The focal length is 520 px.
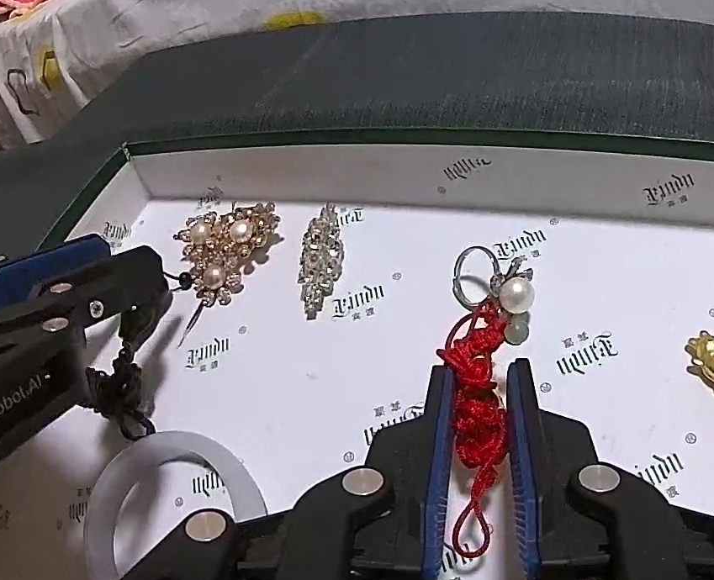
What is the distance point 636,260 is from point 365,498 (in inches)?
4.99

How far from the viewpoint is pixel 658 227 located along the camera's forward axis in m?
0.157

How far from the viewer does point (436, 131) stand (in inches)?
6.87

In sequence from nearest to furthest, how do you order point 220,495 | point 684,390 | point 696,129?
1. point 684,390
2. point 220,495
3. point 696,129

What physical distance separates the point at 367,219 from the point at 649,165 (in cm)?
10.8

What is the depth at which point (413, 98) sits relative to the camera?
283mm

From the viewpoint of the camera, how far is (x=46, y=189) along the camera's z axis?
328 mm

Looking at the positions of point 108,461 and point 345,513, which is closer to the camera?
point 345,513

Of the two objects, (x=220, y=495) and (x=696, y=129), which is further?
(x=696, y=129)

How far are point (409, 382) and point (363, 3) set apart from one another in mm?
383

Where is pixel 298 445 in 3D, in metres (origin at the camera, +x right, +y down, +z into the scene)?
(-0.019, 0.047, 0.151)

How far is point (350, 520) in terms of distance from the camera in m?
0.071

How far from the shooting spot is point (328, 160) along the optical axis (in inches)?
7.82

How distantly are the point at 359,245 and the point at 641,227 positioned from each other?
0.341 feet

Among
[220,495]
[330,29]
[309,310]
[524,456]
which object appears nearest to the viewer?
[524,456]

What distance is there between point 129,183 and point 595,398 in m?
0.236

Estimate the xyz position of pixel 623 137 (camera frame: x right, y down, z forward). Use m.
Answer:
(0.085, -0.049, 0.145)

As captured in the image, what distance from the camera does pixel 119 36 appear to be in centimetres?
59.3

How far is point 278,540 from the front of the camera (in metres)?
0.073

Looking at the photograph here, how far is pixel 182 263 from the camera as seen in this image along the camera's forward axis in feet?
0.721

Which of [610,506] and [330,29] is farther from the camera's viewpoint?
[330,29]

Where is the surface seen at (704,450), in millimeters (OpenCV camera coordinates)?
(89, 45, 110)

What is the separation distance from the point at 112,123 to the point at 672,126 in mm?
407
